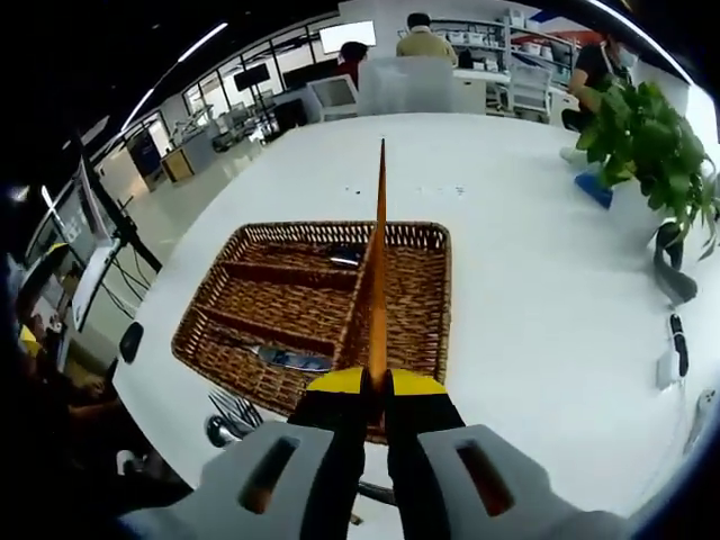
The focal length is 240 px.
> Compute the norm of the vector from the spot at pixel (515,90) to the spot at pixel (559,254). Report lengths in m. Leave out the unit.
2.438
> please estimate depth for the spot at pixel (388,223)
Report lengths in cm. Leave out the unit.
31.4
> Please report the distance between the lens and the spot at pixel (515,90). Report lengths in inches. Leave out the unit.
63.0
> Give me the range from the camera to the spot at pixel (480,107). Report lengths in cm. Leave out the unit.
203.0
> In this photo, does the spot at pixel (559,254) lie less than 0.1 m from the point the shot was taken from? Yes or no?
No.
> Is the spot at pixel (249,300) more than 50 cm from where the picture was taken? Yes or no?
No.
